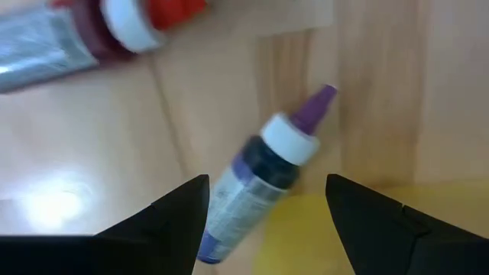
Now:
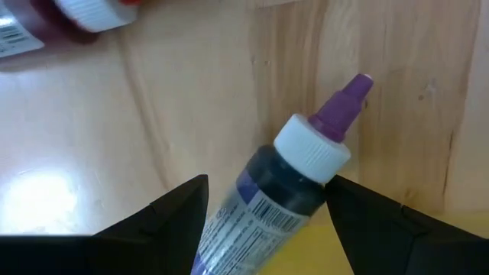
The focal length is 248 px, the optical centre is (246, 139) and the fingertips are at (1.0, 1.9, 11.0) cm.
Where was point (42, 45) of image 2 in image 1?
[97, 63]
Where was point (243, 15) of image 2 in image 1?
[249, 41]
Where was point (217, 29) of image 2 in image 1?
[228, 50]
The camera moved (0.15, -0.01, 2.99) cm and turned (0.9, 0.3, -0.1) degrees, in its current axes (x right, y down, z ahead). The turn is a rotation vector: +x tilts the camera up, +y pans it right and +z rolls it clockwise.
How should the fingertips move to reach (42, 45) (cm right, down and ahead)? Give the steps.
Match in image 1: (97, 63)
Lens distortion: small
With the camera's turn undone = (97, 63) rotated by (-0.9, -0.3, 0.1) degrees = (96, 67)
Parallax in x = 96 - 42 = 54 px
Pixels from centre = 96 - 246 = -150 px
Depth = (focal length * move right - pixels from centre * move ahead) / parallax = (248 * 0.15 - (-150) * 2.99) / 54 = (37.2 - (-448.5)) / 54 = 485.7 / 54 = 9.0 cm
Right of the camera = (x - centre x) * depth / focal length = (42 - 246) * 9.0 / 248 = -7.4 cm
Down from the camera = (y - centre y) * depth / focal length = (45 - 139) * 9.0 / 248 = -3.4 cm
Offset = (right, down, depth) - fingertips = (-7.4, -3.4, 9.0) - (1.0, 1.9, 11.0) = (-8.4, -5.3, -2.0) cm
Is that point where the fingertips would close? no
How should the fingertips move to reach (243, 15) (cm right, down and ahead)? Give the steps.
Match in image 1: (249, 41)
Lens distortion: small
With the camera's turn undone = (249, 41) rotated by (-0.9, -0.3, 0.1) degrees = (248, 45)
Parallax in y = 45 - 15 = 30 px
Pixels from centre = 45 - 139 = -94 px
Depth = (focal length * move down - pixels from centre * move ahead) / parallax = (248 * (-0.01) - (-94) * 2.99) / 30 = (-2.48 - (-281.06)) / 30 = 278.58 / 30 = 9.3 cm
Right of the camera = (x - centre x) * depth / focal length = (243 - 246) * 9.3 / 248 = -0.1 cm
Down from the camera = (y - centre y) * depth / focal length = (15 - 139) * 9.3 / 248 = -4.7 cm
Offset = (right, down, depth) - fingertips = (-0.1, -4.7, 9.3) - (1.0, 1.9, 11.0) = (-1.1, -6.6, -1.7) cm
Is that point where the fingertips would close? no
